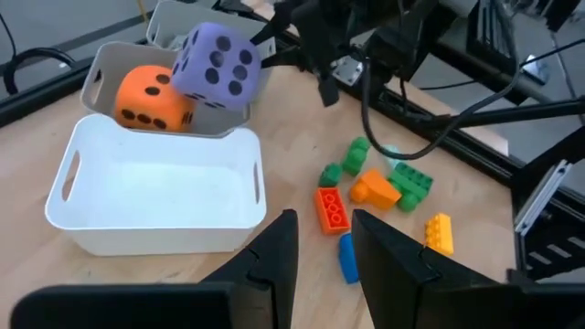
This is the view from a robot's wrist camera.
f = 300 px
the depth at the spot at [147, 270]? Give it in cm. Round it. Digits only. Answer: 32
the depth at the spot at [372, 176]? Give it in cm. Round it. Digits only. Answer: 46
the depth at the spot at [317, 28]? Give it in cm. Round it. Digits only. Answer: 29
